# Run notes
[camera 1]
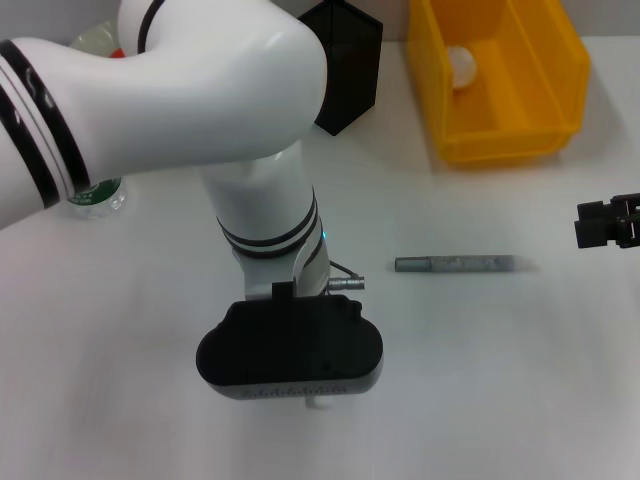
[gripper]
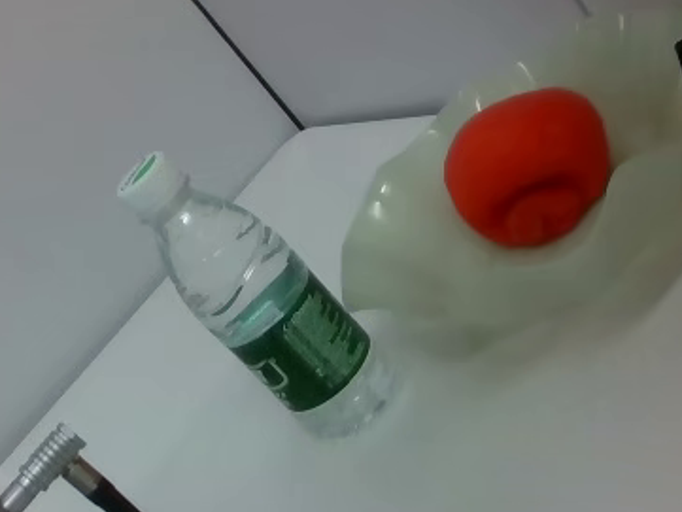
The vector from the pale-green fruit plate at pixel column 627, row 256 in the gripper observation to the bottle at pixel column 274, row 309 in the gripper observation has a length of 171 mm.
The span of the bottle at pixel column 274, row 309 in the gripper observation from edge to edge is 59 mm.
